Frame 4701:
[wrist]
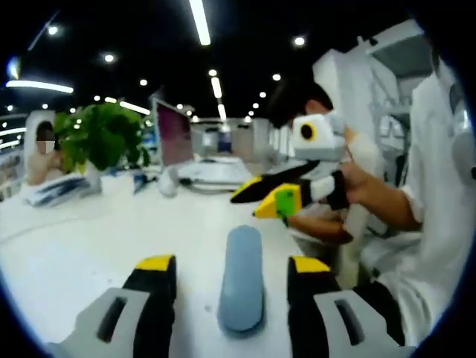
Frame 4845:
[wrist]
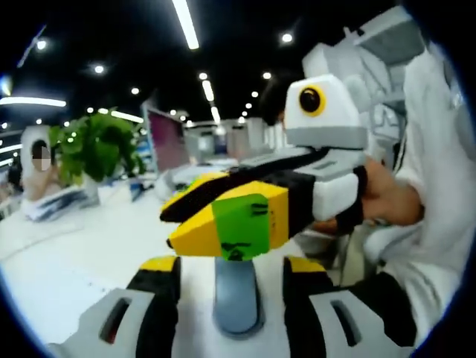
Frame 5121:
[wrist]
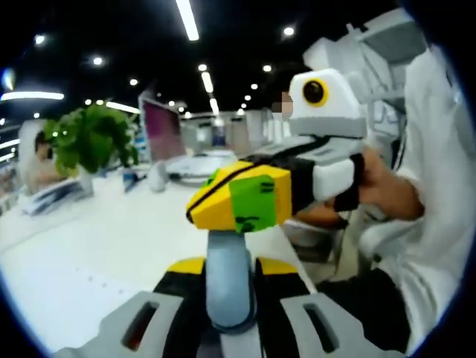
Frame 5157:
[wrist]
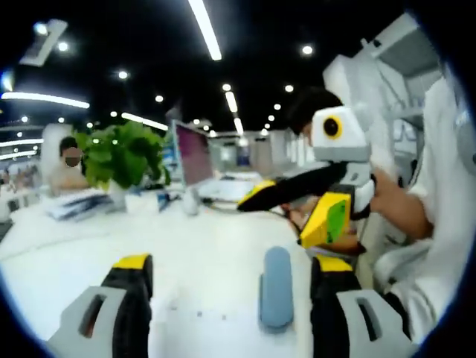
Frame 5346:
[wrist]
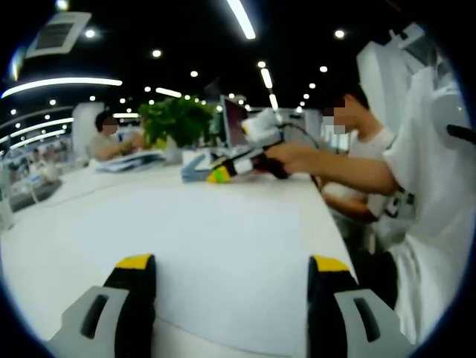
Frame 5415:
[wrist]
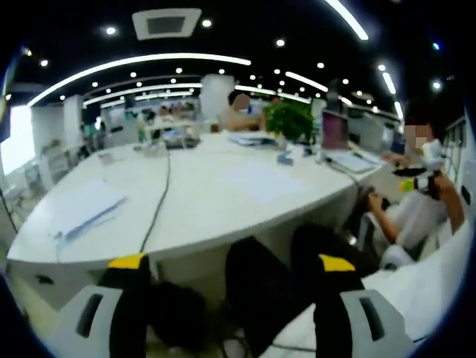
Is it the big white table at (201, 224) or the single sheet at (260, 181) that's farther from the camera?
The single sheet.

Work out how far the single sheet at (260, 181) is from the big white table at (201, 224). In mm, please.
248 millimetres.

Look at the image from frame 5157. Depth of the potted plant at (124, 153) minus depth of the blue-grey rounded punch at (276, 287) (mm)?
245 millimetres.

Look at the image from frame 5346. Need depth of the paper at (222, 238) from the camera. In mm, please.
142 millimetres.

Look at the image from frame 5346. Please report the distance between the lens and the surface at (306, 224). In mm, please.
160 millimetres.

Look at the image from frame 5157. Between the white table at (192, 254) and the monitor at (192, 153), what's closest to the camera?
The white table.

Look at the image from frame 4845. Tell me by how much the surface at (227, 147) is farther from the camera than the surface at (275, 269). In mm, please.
5606 millimetres.

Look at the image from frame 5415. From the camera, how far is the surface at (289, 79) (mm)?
4801 millimetres.

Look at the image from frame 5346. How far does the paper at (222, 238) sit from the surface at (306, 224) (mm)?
93 millimetres.

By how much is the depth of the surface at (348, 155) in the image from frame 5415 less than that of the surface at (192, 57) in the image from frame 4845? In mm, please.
1604 millimetres.

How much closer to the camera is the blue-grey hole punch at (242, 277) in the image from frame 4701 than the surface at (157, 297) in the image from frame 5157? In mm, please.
40 millimetres.

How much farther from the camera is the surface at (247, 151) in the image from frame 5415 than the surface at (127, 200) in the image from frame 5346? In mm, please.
580 millimetres.

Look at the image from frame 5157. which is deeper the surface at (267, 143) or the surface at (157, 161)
The surface at (267, 143).

